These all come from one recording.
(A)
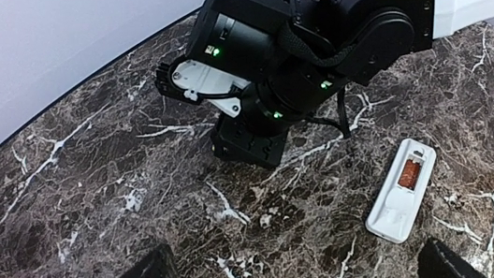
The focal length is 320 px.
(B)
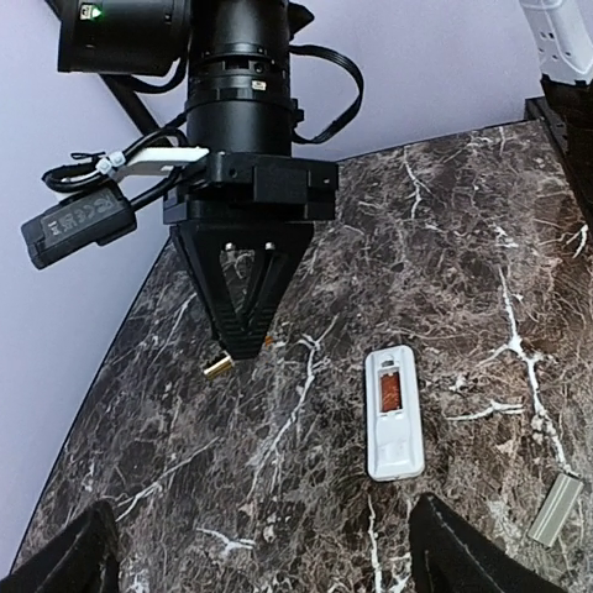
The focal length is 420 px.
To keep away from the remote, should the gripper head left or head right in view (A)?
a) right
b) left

b

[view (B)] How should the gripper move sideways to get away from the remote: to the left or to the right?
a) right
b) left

b

